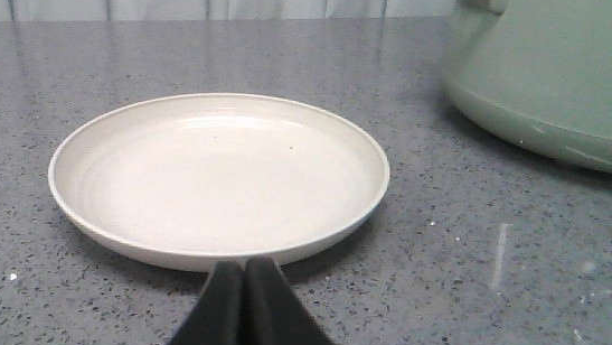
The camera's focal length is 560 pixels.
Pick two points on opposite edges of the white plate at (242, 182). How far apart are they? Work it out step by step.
True span: about 18.1 cm
Opposite edges: (49, 182), (387, 182)
Apparent span = 387 - 49 = 338 px
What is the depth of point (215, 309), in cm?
9.4
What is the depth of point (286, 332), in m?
0.087
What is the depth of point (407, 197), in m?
0.341
